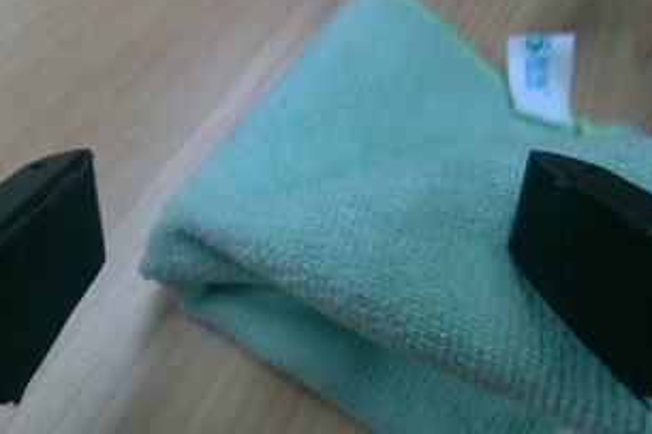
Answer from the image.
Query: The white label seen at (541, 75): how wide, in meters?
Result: 0.021 m
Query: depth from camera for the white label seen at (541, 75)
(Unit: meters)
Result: The camera is 0.166 m from the white label seen at (541, 75).
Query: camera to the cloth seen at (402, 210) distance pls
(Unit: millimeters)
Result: The cloth seen at (402, 210) sits about 100 mm away.
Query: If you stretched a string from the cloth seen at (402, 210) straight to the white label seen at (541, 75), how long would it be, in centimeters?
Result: About 10.5 cm.
